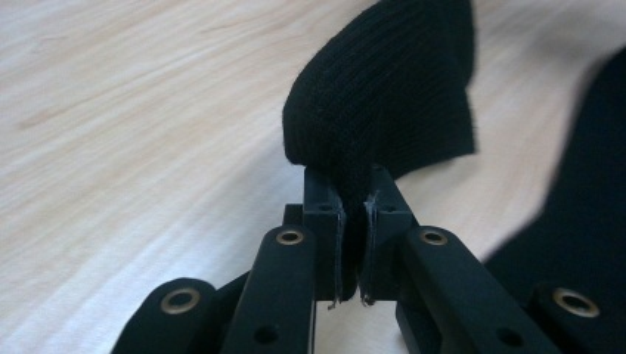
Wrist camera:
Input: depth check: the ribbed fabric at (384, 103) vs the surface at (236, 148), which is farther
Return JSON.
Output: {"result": "surface at (236, 148)"}
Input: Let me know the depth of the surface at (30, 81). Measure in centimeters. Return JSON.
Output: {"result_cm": 18.7}
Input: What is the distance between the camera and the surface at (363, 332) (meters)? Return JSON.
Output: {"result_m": 0.125}
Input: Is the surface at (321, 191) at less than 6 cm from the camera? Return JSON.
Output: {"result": false}
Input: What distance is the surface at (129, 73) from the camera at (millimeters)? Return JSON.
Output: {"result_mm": 193}
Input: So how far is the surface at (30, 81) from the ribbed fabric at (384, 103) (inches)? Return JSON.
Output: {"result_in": 8.3}
